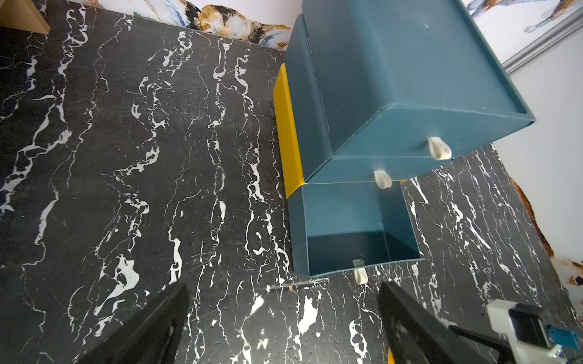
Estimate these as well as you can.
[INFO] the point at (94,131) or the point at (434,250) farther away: point at (434,250)
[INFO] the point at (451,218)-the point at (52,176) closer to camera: point at (52,176)
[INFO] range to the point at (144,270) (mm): 247
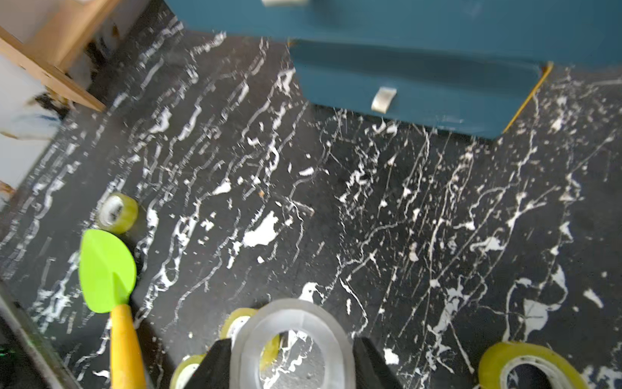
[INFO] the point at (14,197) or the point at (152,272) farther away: point at (14,197)
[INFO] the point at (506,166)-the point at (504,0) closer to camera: point at (504,0)
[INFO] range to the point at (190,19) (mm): 137
